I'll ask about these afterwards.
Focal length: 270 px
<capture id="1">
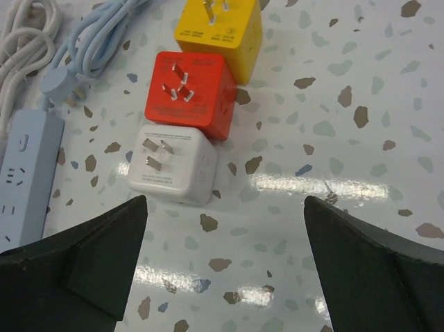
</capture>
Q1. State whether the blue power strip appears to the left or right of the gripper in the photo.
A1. left

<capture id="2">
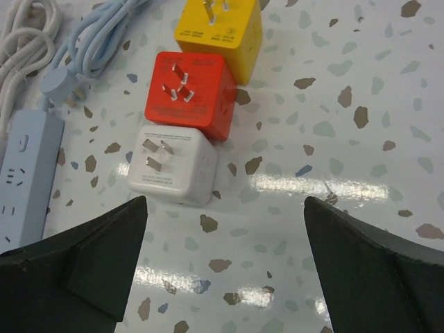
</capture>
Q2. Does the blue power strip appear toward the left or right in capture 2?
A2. left

